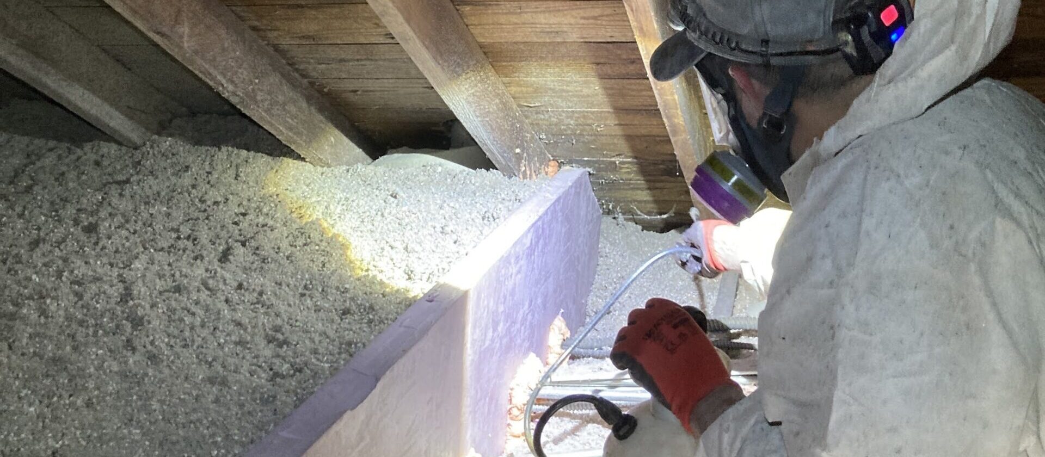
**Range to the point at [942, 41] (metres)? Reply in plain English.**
I'd say 1.34 m.

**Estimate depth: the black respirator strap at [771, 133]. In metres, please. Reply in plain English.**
Somewhere near 1.52 m.

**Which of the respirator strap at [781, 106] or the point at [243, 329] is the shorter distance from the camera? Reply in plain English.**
The respirator strap at [781, 106] is nearer the lens.

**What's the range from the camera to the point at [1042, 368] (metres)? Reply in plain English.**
Approximately 1.36 m.

